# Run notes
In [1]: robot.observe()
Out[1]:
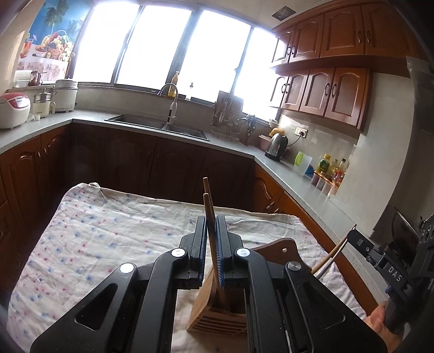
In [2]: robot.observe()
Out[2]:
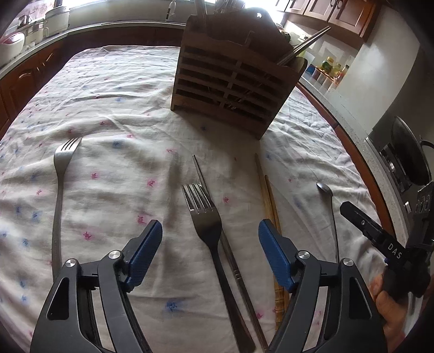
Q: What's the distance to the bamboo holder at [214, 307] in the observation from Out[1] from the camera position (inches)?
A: 5.3 in
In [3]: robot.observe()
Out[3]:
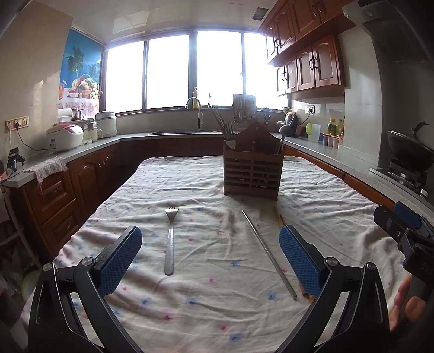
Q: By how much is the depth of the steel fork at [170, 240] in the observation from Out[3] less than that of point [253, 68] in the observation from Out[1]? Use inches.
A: 52.5 in
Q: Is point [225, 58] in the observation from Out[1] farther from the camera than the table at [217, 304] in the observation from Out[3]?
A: Yes
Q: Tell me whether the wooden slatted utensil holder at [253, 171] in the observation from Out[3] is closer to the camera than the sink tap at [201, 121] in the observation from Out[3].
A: Yes
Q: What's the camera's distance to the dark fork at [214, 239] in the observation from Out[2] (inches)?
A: 5.0 in
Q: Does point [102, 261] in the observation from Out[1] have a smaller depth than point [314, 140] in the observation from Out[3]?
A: Yes
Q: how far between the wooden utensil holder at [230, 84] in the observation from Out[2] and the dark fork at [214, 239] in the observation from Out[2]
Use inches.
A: 6.8 in
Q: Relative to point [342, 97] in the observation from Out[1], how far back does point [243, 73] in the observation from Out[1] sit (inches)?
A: 35.3 in
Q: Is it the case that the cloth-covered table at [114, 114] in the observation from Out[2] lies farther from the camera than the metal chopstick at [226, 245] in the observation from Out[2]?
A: Yes
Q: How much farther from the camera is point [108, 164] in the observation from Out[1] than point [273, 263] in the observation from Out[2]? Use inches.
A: 38.8 in
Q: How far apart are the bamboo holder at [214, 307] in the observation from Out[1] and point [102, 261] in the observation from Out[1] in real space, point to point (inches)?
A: 9.1 in
